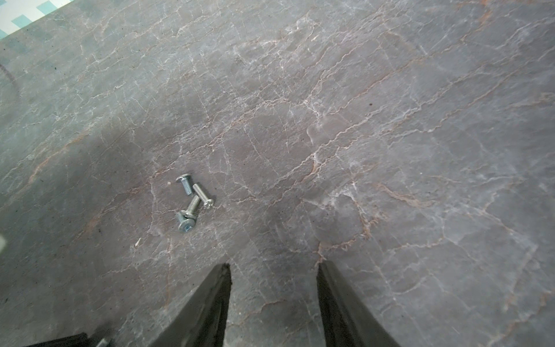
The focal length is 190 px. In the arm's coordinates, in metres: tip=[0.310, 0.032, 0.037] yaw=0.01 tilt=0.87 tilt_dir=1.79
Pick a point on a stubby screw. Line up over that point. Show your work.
Stubby screw: at (209, 203)
Spot straight below the gripper: (285, 273)
Error right in the image ≈ -0.057 m
Error up in the image ≈ 0.044 m
Image right, in the arm's axes = (cos(yaw), sin(yaw)) = (cos(0.01), sin(0.01)) = (1.000, 0.010)
Image up, in the arm's axes = (-sin(yaw), cos(yaw)) = (-0.010, 1.000)
Move = error right * image right + error up * image up = -0.057 * (1.000, 0.010) + 0.044 * (-0.010, 1.000) = (-0.057, 0.043) m
Target = tip + move = (0.310, 0.032) + (-0.057, 0.043) = (0.253, 0.075) m
Distance to move = sqrt((-0.057)^2 + 0.043^2) = 0.071 m
Lined up already (within 0.02 m)? 0.071 >= 0.02, so no
